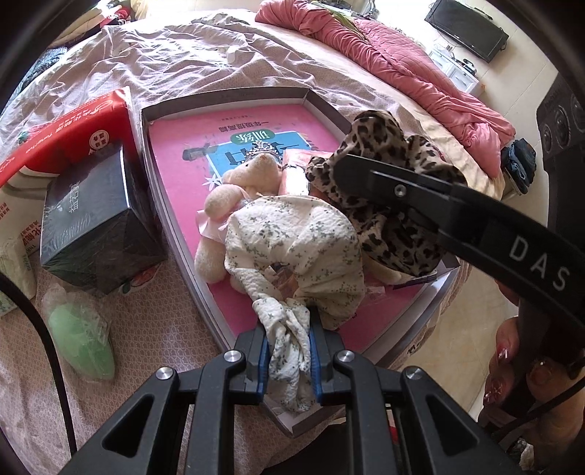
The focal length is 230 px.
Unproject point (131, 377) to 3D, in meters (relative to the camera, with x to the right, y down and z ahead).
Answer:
(-0.107, 0.082, 0.106)

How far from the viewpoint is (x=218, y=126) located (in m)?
0.21

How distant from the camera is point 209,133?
0.652 ft

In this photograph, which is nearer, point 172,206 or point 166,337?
point 166,337

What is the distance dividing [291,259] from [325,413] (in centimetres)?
9.3

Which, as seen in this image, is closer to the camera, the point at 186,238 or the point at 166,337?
the point at 166,337

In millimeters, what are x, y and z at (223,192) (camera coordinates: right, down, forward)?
(-42, -40, 133)

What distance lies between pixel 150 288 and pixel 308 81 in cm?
41.4

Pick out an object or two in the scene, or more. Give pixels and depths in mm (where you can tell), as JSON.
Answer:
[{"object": "black box", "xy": [91, 223]}, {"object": "clear bag", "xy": [82, 336]}, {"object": "cream plush bear", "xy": [238, 194], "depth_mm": 137}, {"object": "shallow grey box", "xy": [234, 96], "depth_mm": 213}, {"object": "white floral cloth", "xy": [296, 252], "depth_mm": 100}, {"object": "red tissue pack", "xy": [62, 135]}]

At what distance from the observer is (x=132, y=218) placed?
9.8 centimetres

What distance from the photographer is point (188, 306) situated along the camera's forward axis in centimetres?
13.9

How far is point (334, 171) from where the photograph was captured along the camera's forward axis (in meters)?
0.10

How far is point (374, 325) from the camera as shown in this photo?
0.534 feet

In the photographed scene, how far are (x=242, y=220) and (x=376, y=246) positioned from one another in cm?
6.7

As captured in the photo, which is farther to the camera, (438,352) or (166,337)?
(438,352)

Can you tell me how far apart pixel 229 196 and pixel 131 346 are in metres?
0.12

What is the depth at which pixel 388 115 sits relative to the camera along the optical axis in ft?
0.29

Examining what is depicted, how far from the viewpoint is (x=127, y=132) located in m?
0.11
